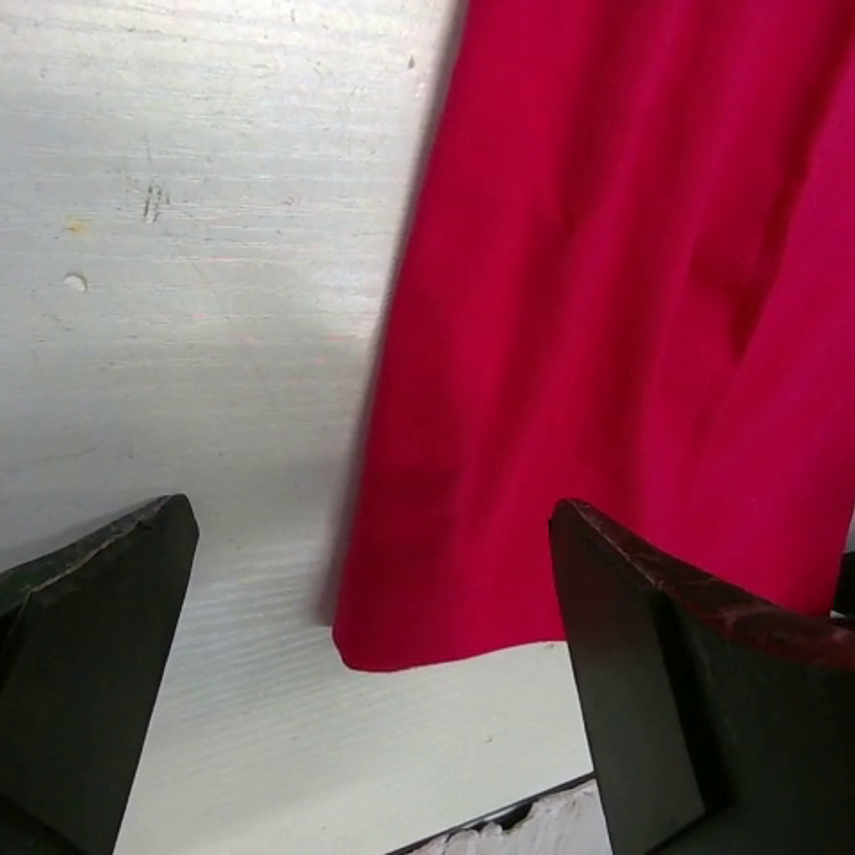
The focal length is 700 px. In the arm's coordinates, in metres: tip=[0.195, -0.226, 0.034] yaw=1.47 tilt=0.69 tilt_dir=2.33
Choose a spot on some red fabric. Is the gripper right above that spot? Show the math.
Red fabric: at (693, 239)
Going straight down, the gripper lands at: (331, 478)
Error right in the image ≈ 0.096 m
Error up in the image ≈ 0.051 m
Image right, in the arm's axes = (cos(yaw), sin(yaw)) = (cos(1.47), sin(1.47)) = (0.101, 0.995)
Image up, in the arm's axes = (-sin(yaw), cos(yaw)) = (-0.995, 0.101)
Move = error right × image right + error up × image up = 0.096 × (0.101, 0.995) + 0.051 × (-0.995, 0.101) = (-0.041, 0.101) m
Goal = tip + move = (0.195, -0.226) + (-0.041, 0.101) = (0.154, -0.125) m
Length of the move = √((-0.041)² + 0.101²) = 0.109 m
Lined up (within 0.02 m)? 0.109 ≥ 0.02, so no
